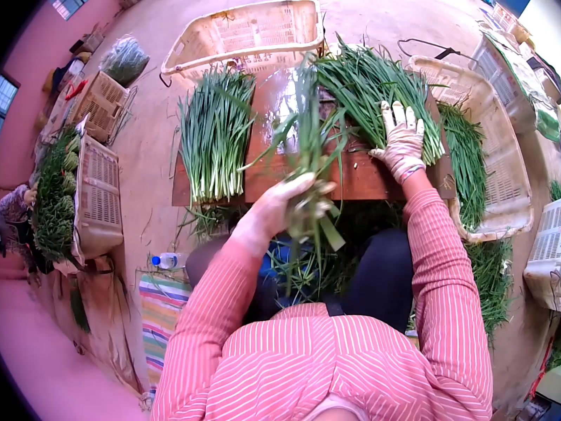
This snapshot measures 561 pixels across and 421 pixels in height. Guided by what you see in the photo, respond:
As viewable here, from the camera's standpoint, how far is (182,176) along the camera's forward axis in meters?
0.58

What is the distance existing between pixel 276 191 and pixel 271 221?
0.05m

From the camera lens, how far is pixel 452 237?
0.812 feet

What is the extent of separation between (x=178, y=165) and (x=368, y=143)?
0.53m

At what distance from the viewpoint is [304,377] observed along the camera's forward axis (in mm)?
170

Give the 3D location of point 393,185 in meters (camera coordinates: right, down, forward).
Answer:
(0.260, -0.060, 0.446)

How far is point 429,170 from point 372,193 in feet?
0.58

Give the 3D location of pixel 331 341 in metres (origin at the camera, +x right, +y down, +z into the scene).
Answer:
(0.058, 0.157, 0.217)

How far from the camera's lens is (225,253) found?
0.32m

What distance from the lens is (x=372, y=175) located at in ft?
1.51

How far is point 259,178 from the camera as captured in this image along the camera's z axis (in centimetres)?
50.6

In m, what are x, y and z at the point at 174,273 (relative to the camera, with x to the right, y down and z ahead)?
(-0.510, 0.294, 0.904)

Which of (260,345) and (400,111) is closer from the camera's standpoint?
(260,345)

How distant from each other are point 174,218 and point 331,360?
95.3cm

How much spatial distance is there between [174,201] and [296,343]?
522 mm

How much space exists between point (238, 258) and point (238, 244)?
2.1 cm

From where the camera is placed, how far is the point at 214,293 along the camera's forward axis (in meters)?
0.30

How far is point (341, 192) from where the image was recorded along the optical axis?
470 millimetres

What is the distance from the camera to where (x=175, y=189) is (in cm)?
58.0
